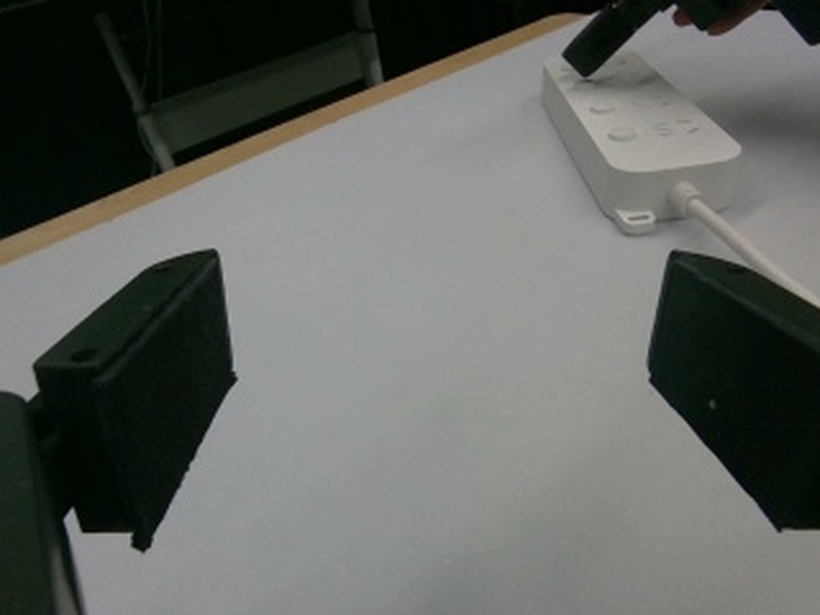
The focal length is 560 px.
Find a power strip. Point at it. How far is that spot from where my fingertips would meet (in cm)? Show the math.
Where the fingertips would meet: at (452, 317), depth ≈ 11.2 cm
Power strip: at (644, 144), depth ≈ 31.0 cm
Forward = object depth - fingertip depth = 31.0 - 11.2 = 19.8 cm
Right of the fingertips ≈ 12.5 cm
Down from the fingertips ≈ -9.3 cm
Total distance = √(forward² + right² + down²) = √(19.8² + 12.5² + (-9.3)²) = 25.2 cm
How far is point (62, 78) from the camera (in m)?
1.37
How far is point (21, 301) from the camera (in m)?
0.35
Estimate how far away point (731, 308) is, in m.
0.09
